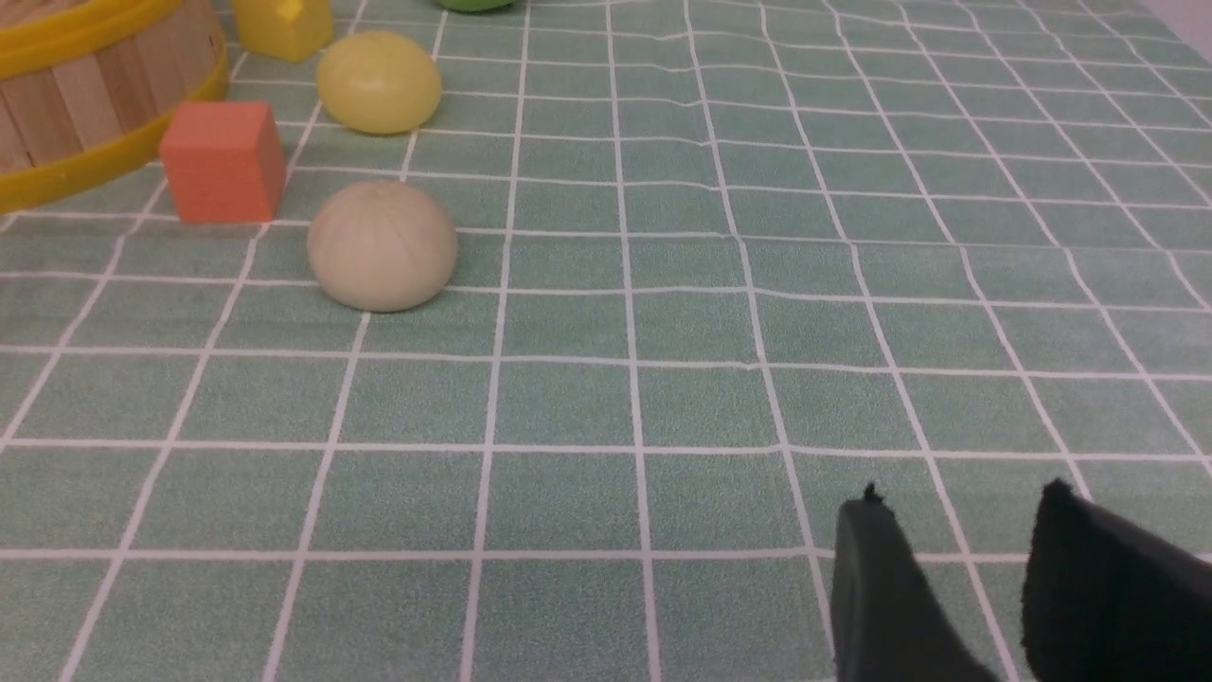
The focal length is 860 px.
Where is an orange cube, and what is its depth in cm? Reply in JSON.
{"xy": [221, 145], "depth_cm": 32.9}
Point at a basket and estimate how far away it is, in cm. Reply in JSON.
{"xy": [107, 60], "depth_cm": 34.4}
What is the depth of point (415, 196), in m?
0.314
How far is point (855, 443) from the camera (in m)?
0.281
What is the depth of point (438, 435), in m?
0.275
